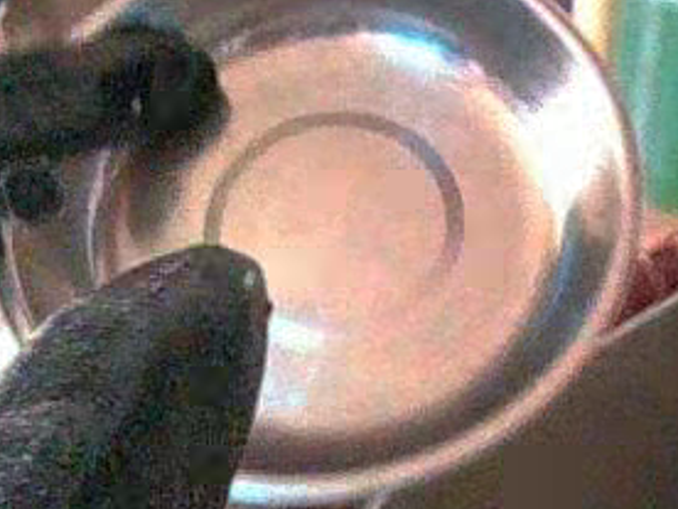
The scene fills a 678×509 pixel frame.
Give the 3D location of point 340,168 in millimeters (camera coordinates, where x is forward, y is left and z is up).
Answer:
(284, -1, 24)

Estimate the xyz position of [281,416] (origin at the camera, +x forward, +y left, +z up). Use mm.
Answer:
(256, 14, -41)

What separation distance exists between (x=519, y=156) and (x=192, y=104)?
0.094 metres

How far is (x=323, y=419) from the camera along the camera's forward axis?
25.6 cm

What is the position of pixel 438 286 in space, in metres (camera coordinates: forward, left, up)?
(0.269, -0.028, -0.009)

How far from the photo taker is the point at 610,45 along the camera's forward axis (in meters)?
0.370

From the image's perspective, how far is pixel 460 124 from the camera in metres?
0.283

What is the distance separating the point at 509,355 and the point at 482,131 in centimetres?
6.8

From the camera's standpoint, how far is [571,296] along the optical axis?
0.252m

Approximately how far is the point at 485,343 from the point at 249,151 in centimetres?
8.8

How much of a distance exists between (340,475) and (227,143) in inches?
4.16

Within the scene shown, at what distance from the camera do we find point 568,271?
257 millimetres

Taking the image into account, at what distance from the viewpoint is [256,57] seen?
0.295 meters

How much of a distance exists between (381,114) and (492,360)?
80 mm

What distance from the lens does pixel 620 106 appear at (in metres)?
0.255

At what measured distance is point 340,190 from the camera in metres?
0.282

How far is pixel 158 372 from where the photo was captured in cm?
7.8
